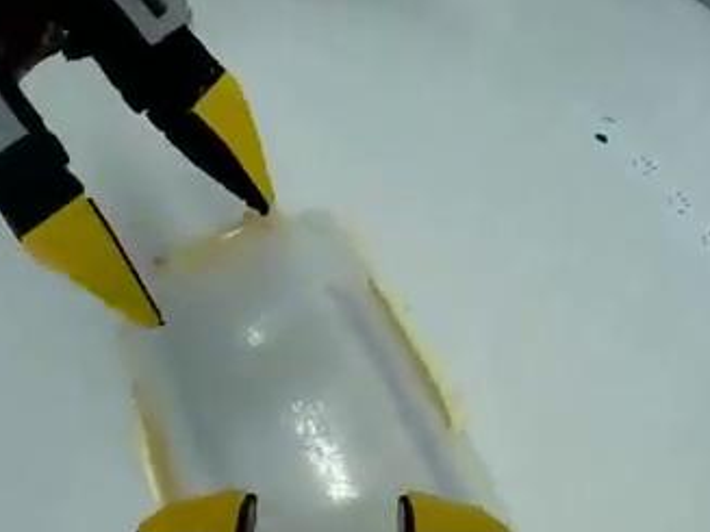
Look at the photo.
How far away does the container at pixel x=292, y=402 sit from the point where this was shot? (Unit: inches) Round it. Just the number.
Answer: 9
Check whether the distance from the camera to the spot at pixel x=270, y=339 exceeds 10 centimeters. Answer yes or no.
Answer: yes
